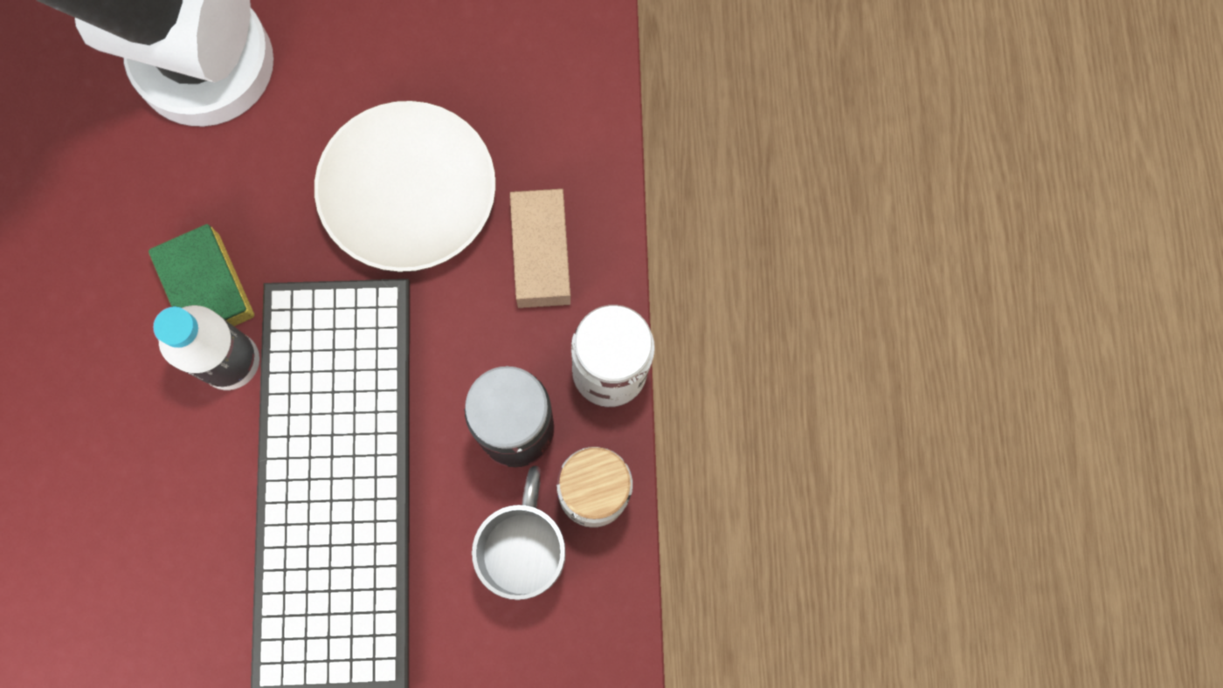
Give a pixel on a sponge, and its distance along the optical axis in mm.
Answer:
(201, 274), 950 mm

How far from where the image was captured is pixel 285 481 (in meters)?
0.93

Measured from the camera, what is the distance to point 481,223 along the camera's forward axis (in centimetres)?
96.3

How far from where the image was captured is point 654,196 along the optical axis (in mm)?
1934

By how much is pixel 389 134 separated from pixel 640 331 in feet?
1.08

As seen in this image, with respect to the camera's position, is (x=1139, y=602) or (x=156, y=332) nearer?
(x=156, y=332)

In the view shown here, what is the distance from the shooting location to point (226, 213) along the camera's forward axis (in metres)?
0.99

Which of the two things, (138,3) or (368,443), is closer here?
(138,3)

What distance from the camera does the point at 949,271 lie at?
1.92 m

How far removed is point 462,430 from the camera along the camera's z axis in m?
0.96

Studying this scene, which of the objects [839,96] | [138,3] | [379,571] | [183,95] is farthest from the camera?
[839,96]

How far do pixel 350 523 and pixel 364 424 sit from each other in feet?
0.28

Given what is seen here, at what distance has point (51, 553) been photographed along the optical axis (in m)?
0.93

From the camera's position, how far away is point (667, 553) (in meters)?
1.80

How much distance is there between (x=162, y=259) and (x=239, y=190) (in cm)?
9.8

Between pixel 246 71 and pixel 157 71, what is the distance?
81 millimetres

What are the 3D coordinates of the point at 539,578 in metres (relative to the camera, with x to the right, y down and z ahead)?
(-0.062, 0.203, 0.928)

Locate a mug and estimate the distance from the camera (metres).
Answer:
(520, 547), 0.934 metres

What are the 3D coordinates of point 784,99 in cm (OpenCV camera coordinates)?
(32.0, -45.3, 198.1)
